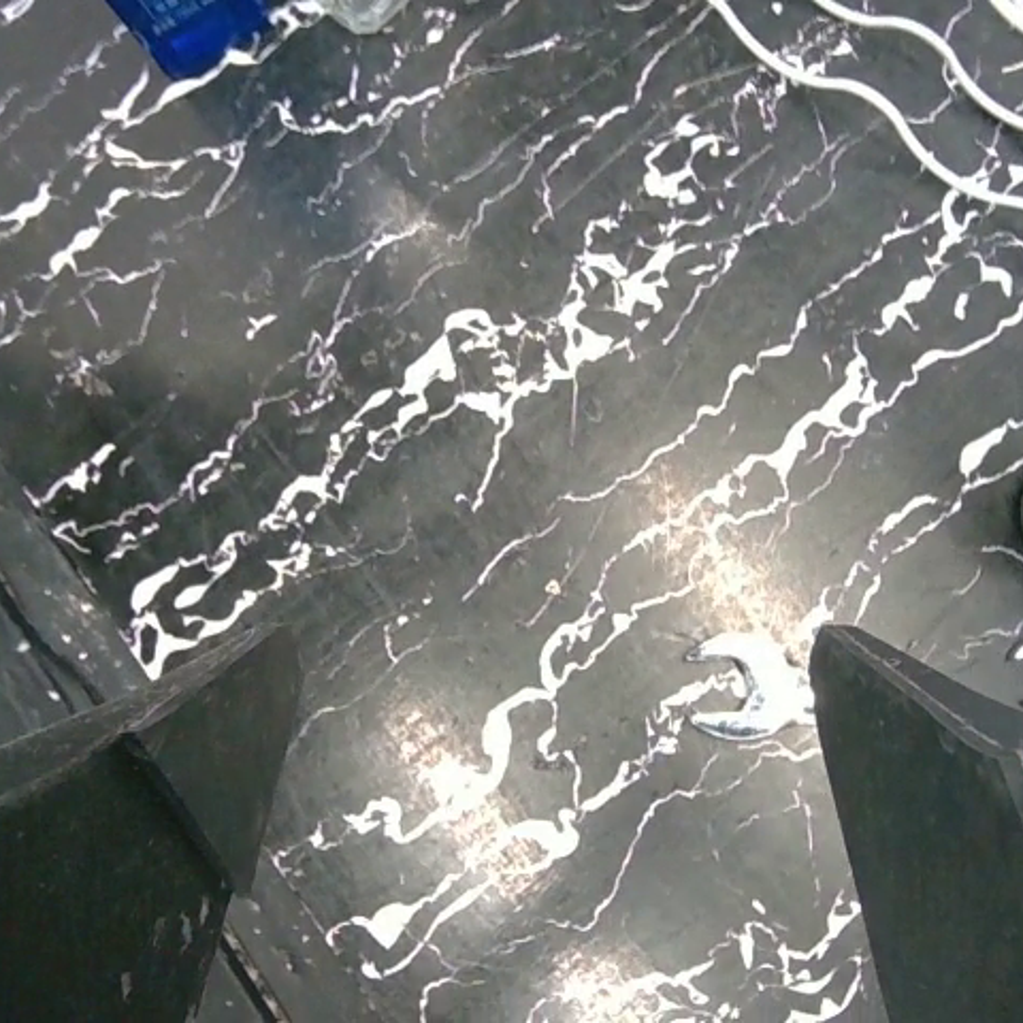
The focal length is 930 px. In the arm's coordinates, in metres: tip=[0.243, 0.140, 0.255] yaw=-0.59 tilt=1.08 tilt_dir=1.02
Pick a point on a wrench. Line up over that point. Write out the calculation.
Wrench: at (774, 683)
Where the gripper would land: (603, 681)
Error right in the picture ≈ 0.070 m
Error up in the picture ≈ -0.002 m
Picture right, in the arm's axes = (cos(yaw), sin(yaw)) = (cos(-0.59), sin(-0.59)) = (0.831, -0.556)
Picture up, in the arm's axes = (-sin(yaw), cos(yaw)) = (0.556, 0.831)
Move = error right × picture right + error up × picture up = 0.070 × (0.831, -0.556) + (-0.002) × (0.556, 0.831) = (0.057, -0.041) m
New position = tip + move = (0.243, 0.140) + (0.057, -0.041) = (0.300, 0.099) m
Distance to move = √(0.057² + (-0.041)²) = 0.070 m
Lined up before the move (within 0.02 m)? 0.070 ≥ 0.02, so no
